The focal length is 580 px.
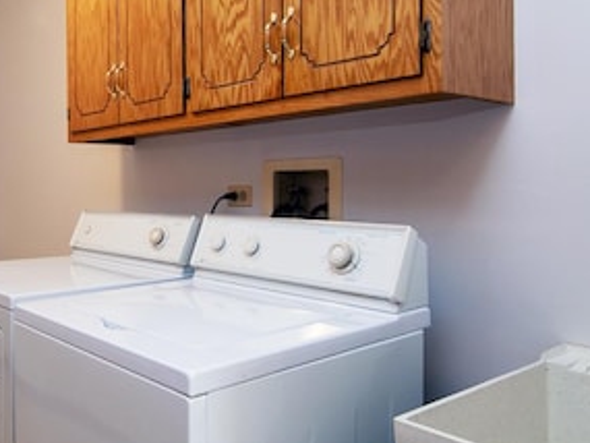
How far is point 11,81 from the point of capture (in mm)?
3237

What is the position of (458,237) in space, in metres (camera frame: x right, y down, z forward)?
(0.38, 0.03, 1.56)

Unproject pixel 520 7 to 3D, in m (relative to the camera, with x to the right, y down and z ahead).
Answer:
(0.49, -0.49, 1.43)

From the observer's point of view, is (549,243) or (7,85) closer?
(549,243)

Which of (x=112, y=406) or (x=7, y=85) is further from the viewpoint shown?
(x=7, y=85)

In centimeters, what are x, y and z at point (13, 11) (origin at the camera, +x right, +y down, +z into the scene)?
(-170, -128, 318)

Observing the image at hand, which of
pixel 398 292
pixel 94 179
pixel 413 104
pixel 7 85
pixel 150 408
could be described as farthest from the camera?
pixel 7 85

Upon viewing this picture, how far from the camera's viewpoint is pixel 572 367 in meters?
1.27

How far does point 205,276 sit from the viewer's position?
1.69 m

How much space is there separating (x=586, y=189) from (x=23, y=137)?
287 centimetres

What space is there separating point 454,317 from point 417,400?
265 mm

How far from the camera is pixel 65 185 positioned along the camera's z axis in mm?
2876

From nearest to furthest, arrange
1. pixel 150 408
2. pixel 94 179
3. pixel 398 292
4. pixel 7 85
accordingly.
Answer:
pixel 150 408 < pixel 398 292 < pixel 94 179 < pixel 7 85

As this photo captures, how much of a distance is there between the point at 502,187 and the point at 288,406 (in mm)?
761

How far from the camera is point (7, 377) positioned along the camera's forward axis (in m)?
1.39

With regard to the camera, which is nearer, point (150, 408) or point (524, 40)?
point (150, 408)

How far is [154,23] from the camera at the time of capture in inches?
67.7

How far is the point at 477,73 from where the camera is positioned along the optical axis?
1.31m

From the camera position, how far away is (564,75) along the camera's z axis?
4.58 feet

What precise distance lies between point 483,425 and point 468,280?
47cm

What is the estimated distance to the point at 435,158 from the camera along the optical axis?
158 centimetres

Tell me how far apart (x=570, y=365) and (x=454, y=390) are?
0.37 m

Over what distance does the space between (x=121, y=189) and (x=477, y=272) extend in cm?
160
